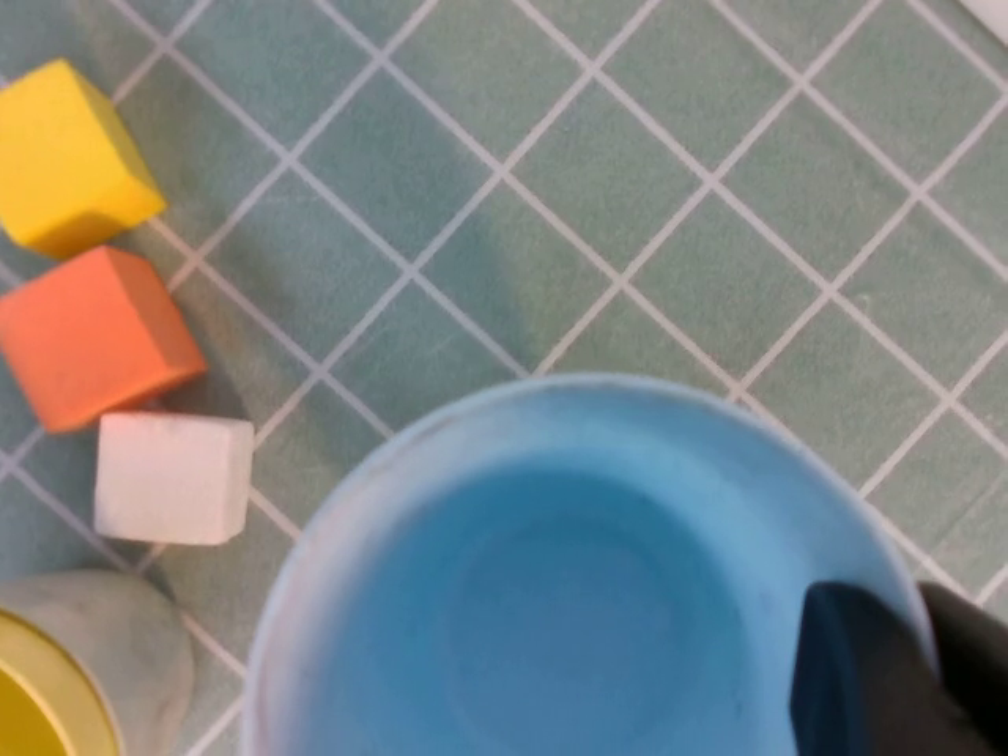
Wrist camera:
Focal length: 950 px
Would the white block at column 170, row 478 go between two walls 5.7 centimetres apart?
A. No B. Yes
B.
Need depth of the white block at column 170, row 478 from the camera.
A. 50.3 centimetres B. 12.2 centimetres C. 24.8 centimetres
C.
